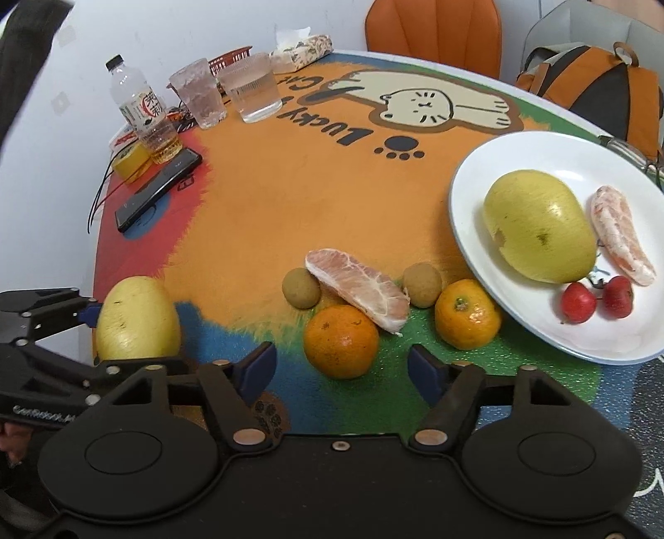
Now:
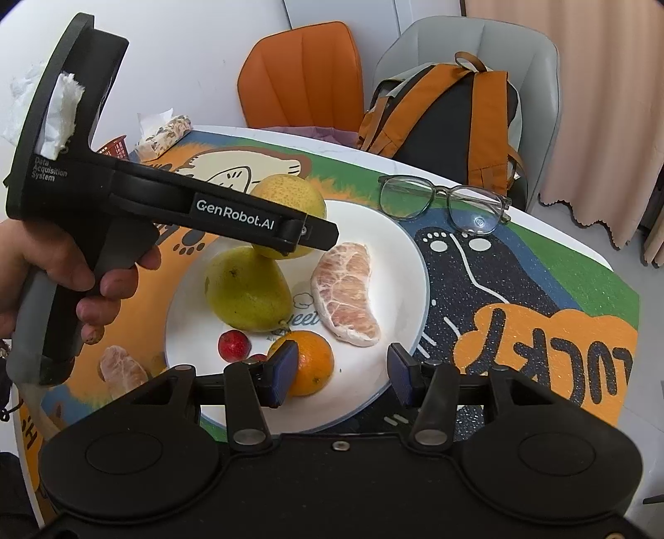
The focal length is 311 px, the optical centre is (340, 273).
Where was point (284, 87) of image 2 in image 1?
[414, 33]
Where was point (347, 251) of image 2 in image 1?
[614, 193]
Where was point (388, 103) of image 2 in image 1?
[548, 70]
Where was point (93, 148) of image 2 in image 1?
[204, 59]
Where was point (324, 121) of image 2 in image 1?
hidden
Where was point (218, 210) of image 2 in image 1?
moved
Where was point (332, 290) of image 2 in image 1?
[620, 226]
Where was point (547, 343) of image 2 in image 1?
out of view
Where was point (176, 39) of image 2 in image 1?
out of view
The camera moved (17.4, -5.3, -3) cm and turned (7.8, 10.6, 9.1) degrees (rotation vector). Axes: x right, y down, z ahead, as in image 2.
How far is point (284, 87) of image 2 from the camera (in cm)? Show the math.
Same point in image 1: (414, 33)
Lens distortion: too large to triangulate
Depth ≈ 96.6 cm
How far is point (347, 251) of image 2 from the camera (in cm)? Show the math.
Same point in image 1: (614, 193)
Lens distortion: too large to triangulate
Depth ≈ 25.1 cm
